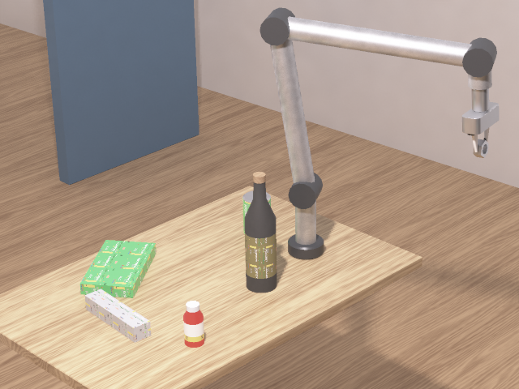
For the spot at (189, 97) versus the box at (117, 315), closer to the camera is the box at (117, 315).
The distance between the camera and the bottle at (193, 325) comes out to 2.94 m.
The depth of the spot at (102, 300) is 3.09 m.
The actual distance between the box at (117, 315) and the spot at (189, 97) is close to 3.11 m.
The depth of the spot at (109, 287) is 3.18 m.
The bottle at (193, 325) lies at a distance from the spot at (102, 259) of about 0.45 m.
